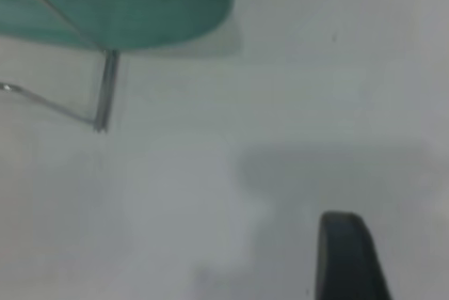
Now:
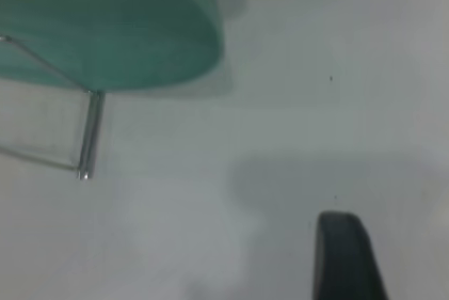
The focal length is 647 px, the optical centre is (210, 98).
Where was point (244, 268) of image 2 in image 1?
[249, 216]
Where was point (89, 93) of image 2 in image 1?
[104, 53]
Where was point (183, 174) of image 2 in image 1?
[193, 129]
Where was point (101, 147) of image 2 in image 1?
[116, 103]
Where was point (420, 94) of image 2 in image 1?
[416, 57]
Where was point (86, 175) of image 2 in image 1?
[103, 129]
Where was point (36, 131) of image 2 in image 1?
[55, 88]
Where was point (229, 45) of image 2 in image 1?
[237, 9]
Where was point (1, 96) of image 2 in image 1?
[22, 54]
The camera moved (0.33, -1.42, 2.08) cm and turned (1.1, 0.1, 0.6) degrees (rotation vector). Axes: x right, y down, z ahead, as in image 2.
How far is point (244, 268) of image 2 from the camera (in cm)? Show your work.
Match in image 1: (249, 216)
Lens distortion: small
With the camera's turn undone = (249, 216) rotated by (-1.1, -0.1, -0.6) degrees = (249, 228)
Shift in y = 228 − 268 = -40 px
Pixels from centre = 228 − 98 = 130 px
Depth = (focal length × move down − pixels from centre × move ahead) / shift = (647 × (-1.42) − 130 × 2.08) / (-40) = (-918.74 − 270.4) / (-40) = -1189.14 / (-40) = 29.7 cm
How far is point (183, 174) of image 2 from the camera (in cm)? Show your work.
Match in image 1: (193, 129)
Lens distortion: small
With the camera's turn undone = (193, 129) rotated by (-1.1, -0.1, -0.6) degrees = (192, 142)
Shift in y = 142 − 174 = -32 px
Pixels from centre = 142 − 98 = 44 px
Depth = (focal length × move down − pixels from centre × move ahead) / shift = (647 × (-1.42) − 44 × 2.08) / (-32) = (-918.74 − 91.52) / (-32) = -1010.26 / (-32) = 31.6 cm
